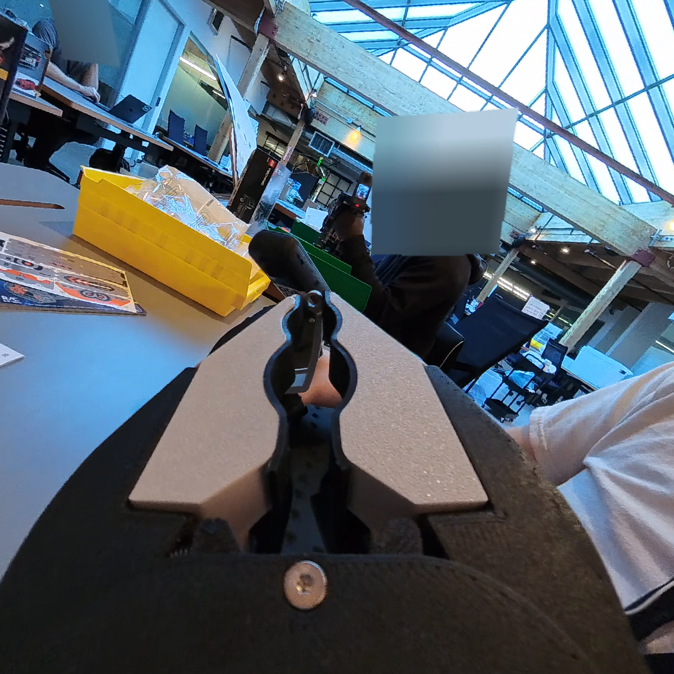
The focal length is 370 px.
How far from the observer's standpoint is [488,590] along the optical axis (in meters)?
0.051

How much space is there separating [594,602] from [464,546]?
17mm

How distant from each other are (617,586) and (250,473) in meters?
0.316

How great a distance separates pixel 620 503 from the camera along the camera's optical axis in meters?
0.299

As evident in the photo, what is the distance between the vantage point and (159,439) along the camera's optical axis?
0.244 ft

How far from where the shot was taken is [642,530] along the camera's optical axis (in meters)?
0.276

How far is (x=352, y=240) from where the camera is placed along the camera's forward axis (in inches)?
42.68

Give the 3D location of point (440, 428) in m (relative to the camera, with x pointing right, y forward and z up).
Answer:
(0.022, 0.080, -0.019)

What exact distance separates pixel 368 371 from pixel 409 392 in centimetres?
1.2

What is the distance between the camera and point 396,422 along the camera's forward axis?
0.081 meters

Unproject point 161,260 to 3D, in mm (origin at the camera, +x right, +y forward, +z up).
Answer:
(-270, 540, 117)

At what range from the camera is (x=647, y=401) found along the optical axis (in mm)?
368

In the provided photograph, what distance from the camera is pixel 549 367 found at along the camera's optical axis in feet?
12.016

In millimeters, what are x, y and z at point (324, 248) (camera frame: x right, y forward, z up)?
(-47, 1208, 295)

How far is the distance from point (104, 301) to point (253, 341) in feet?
1.313

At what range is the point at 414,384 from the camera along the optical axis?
0.091 metres
